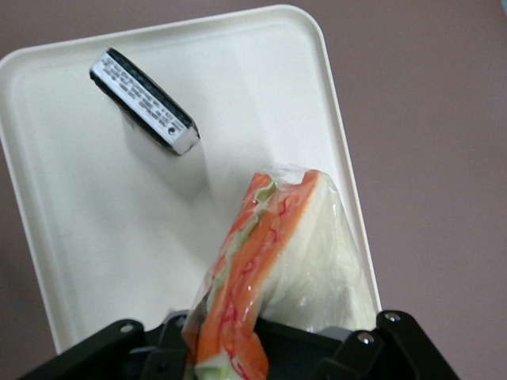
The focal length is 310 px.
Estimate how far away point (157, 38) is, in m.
0.251
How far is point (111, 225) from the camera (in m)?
0.250
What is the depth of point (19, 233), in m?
0.242
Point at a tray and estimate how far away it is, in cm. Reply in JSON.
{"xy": [87, 237], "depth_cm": 24.8}
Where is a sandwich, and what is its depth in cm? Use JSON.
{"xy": [295, 251], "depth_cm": 13.2}
